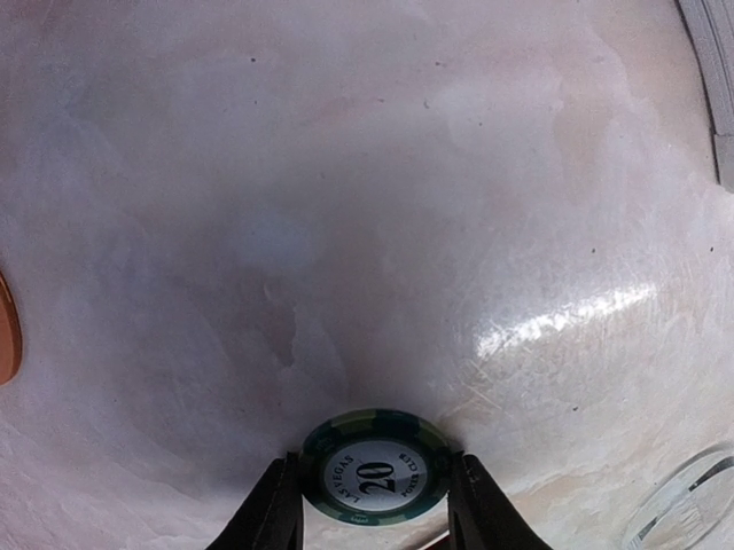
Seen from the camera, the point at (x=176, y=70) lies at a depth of 0.068 m.
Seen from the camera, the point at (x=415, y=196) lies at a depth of 0.076 m.
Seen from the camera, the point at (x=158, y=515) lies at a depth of 0.103 m.
